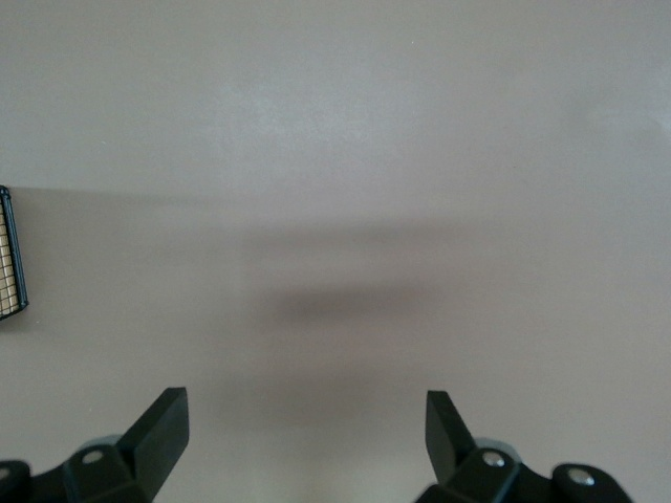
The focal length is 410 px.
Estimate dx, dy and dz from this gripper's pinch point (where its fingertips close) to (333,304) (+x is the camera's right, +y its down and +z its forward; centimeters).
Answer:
(0.5, 0.8, 37.6)

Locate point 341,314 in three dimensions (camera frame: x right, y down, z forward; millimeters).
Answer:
(4, 82, 543)

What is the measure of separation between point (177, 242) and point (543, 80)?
1.640 ft

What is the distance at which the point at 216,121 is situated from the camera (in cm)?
49.1

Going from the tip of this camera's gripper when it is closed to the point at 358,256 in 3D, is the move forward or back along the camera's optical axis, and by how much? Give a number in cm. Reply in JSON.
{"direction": "forward", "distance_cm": 36.5}

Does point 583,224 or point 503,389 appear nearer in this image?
point 583,224

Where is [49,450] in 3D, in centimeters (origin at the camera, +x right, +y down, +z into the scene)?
(-40.5, 27.7, 56.5)

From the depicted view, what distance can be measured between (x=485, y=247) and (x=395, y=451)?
0.319m

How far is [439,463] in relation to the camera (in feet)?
0.413

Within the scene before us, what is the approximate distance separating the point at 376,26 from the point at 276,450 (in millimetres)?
576

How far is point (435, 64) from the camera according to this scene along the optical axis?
0.488 m

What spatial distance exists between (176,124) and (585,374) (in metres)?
0.646

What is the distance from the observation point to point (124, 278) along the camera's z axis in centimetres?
52.3

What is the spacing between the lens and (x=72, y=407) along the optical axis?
1.817ft

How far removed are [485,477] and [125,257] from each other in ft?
1.718

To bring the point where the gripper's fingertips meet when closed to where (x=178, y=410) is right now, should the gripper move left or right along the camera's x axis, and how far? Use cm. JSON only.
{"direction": "left", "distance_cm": 4.6}

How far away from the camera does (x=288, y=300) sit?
0.536 meters

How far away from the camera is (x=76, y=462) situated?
107mm

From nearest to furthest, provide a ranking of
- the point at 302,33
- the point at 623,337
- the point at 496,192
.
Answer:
the point at 302,33 < the point at 496,192 < the point at 623,337

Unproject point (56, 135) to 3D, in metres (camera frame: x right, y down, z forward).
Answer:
(-0.342, -0.142, 0.486)

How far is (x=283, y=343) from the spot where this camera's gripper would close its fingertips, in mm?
393

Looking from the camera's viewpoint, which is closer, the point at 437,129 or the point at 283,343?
the point at 437,129

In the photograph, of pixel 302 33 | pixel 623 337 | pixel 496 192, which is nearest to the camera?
pixel 302 33

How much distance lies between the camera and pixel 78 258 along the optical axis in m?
0.516

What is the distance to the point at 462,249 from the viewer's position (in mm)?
533

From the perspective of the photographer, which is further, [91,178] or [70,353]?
[70,353]
